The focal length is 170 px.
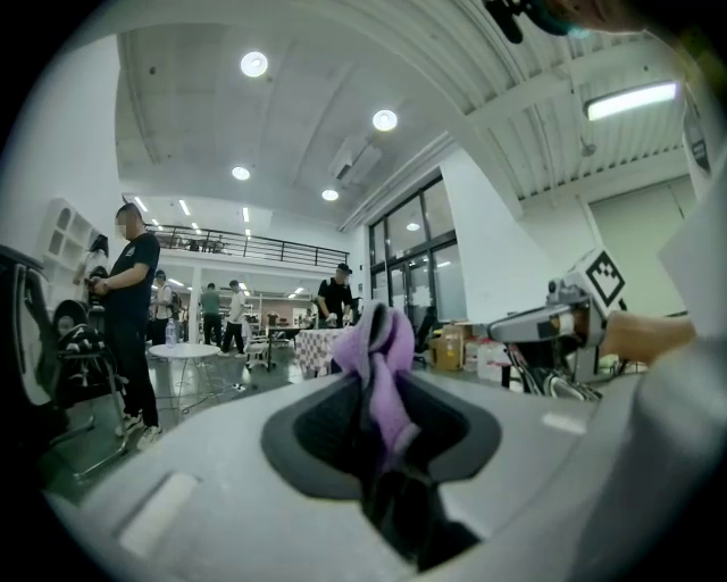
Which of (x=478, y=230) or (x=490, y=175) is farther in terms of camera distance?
(x=478, y=230)

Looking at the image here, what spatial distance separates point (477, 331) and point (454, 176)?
10.860ft

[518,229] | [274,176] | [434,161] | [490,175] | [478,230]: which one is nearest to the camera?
[490,175]

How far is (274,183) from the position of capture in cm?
529.6

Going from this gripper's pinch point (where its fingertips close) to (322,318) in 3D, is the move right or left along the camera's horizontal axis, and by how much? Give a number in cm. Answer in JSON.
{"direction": "left", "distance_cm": 75.4}

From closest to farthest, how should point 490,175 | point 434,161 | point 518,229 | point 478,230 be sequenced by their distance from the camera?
point 490,175 → point 518,229 → point 478,230 → point 434,161

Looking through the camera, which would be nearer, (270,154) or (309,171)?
(270,154)

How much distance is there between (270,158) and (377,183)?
3637mm

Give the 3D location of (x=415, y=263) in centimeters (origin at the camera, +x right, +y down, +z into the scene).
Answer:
(123.5, -68.8, 471.1)

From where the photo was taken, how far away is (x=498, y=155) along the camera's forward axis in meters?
1.419

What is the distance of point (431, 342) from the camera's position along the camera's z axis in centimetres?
285.9

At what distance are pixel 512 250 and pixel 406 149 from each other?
13.517ft

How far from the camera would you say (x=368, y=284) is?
607.4 cm

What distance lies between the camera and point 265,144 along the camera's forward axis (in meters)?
3.699

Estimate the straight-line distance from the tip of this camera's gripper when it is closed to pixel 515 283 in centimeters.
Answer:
329.3

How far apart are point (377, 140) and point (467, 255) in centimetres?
396.0

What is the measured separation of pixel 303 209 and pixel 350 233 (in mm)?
2142

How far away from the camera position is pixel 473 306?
9.667 feet

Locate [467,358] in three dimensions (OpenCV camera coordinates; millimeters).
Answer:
(1546, 1148, 2433)

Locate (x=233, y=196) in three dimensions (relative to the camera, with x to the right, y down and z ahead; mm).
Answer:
(-4826, -3207, 4609)

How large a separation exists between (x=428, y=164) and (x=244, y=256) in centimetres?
613.1

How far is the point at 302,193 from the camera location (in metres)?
6.000

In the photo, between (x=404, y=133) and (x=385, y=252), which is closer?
(x=404, y=133)

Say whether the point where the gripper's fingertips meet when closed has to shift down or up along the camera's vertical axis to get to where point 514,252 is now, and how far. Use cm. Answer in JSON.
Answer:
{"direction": "up", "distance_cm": 64.0}

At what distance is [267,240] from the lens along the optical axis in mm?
5368

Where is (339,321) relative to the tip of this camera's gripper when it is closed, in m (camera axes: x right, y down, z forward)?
(-0.512, 0.473, 2.510)

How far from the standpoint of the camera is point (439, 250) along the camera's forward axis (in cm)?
409.2
